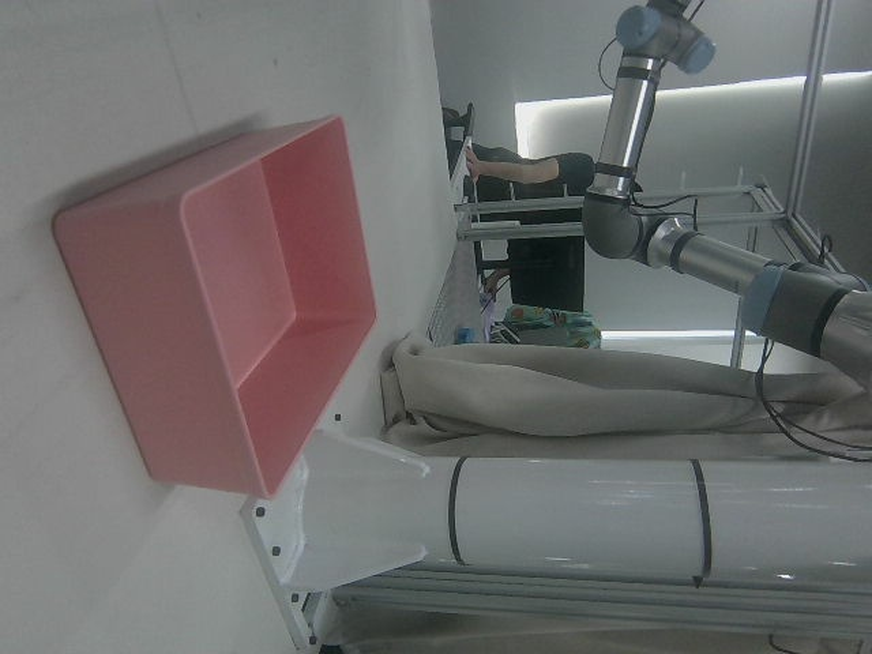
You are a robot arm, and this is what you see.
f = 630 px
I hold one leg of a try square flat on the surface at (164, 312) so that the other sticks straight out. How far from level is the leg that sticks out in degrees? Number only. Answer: 4
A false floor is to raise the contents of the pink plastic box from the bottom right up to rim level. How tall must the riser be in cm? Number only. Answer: 10
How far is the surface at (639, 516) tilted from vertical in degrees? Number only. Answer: 2
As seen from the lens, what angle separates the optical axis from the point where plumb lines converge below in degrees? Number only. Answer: 78
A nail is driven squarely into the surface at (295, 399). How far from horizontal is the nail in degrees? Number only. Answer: 0
